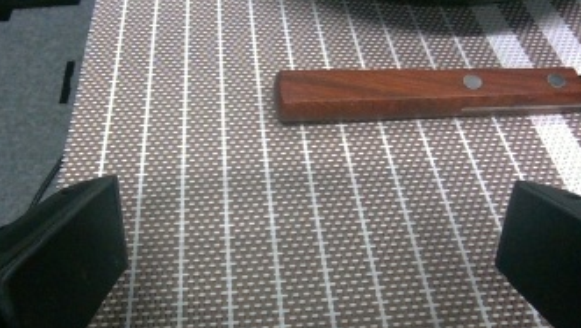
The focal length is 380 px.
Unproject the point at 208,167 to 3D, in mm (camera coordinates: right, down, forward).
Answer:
(-26, 1, 118)

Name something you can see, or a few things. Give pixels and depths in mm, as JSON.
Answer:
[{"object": "knife", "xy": [466, 93], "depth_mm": 121}]

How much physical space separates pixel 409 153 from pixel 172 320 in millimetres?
85

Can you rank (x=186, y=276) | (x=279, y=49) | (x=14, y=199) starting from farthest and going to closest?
1. (x=14, y=199)
2. (x=279, y=49)
3. (x=186, y=276)

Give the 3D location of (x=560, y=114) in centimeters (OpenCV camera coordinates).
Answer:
(9.1, -1.6, 13.1)

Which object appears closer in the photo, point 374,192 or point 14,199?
point 374,192

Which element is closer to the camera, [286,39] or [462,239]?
[462,239]

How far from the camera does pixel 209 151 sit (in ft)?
0.40

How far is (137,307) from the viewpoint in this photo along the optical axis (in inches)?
3.79

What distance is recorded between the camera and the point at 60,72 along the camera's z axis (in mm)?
983

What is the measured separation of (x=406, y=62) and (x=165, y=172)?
0.09 meters

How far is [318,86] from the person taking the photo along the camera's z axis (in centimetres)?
11.9

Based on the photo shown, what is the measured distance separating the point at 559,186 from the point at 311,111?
3.07 inches

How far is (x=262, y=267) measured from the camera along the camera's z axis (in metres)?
0.10

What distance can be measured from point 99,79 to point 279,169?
76 millimetres

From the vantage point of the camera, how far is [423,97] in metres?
0.12

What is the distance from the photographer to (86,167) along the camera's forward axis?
0.12m

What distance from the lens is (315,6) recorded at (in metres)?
0.16
